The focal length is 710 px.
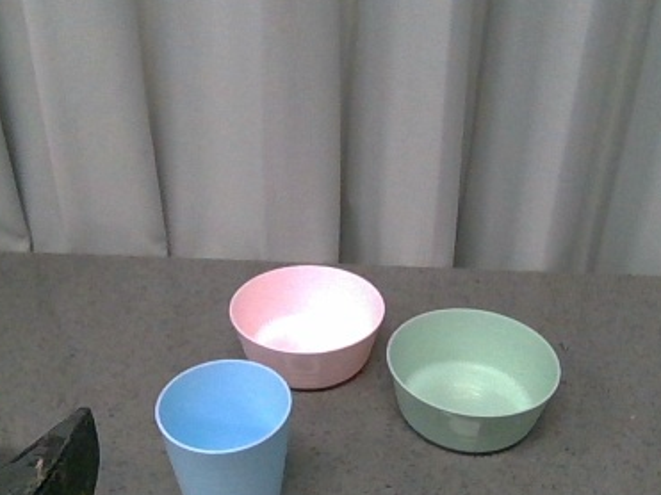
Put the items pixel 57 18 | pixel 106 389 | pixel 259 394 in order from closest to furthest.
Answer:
pixel 259 394, pixel 106 389, pixel 57 18

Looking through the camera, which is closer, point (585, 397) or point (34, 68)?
point (585, 397)

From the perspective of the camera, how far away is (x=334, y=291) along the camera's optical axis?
0.603 meters

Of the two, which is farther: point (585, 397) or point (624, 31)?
point (624, 31)

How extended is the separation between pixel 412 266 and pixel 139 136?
29.0 centimetres

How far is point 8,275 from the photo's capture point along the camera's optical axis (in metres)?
0.679

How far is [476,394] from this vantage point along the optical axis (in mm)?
529

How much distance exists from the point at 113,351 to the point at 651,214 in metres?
0.518

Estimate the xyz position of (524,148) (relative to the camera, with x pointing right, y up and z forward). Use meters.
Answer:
(0.181, 0.092, 0.669)

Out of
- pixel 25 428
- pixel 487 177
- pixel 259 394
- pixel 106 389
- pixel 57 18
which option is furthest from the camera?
pixel 487 177

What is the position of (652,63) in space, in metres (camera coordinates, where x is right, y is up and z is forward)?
(0.288, 0.165, 0.642)

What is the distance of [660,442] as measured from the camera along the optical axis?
489mm

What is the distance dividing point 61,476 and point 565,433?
0.469 m

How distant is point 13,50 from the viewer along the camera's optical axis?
2.057 feet

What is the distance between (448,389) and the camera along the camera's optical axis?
53.5cm

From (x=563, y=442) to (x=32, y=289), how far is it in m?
0.481

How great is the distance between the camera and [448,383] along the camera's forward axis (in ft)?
1.767

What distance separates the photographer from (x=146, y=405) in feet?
1.704

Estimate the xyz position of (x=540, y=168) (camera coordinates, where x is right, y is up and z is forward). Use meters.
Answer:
(0.195, 0.073, 0.664)

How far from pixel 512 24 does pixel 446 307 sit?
25.4 cm

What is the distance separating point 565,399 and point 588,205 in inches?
9.79

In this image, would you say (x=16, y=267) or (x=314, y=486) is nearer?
(x=314, y=486)

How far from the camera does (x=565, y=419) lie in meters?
0.509
